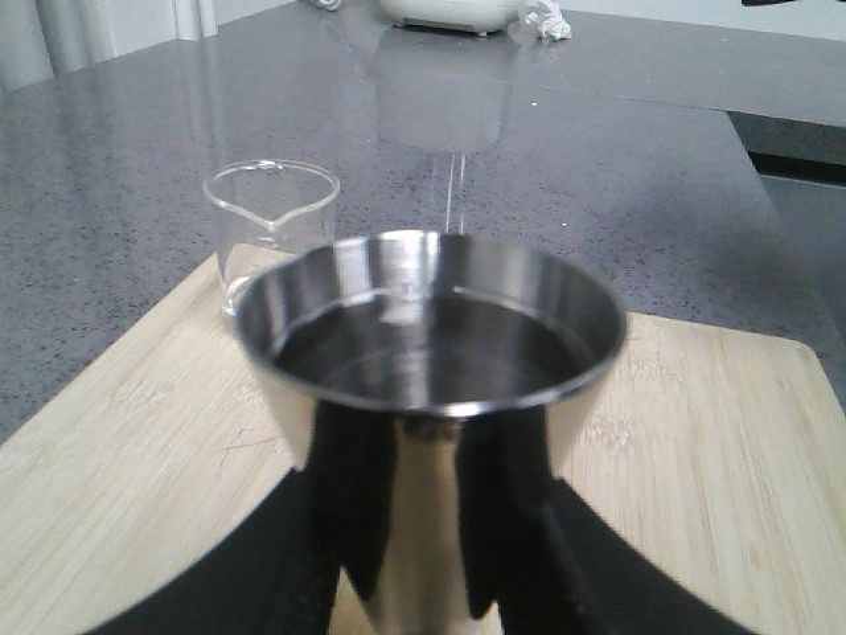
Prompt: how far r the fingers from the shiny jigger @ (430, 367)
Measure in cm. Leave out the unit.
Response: 2.6

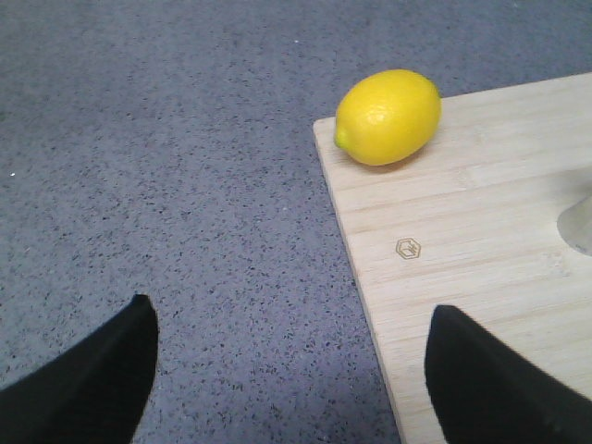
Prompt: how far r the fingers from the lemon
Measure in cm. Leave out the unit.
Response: 23.1

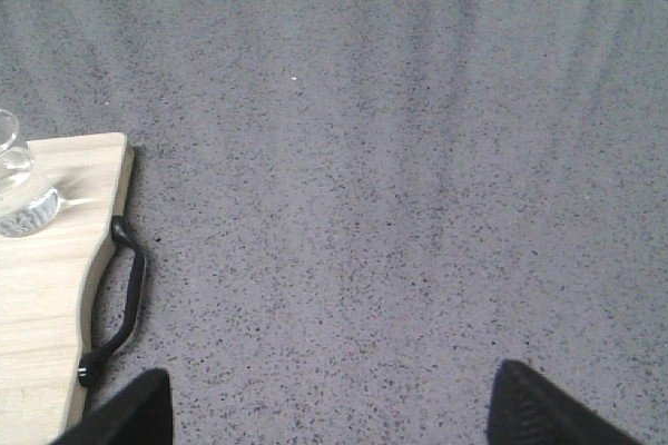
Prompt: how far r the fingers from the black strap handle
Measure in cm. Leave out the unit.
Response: 20.6

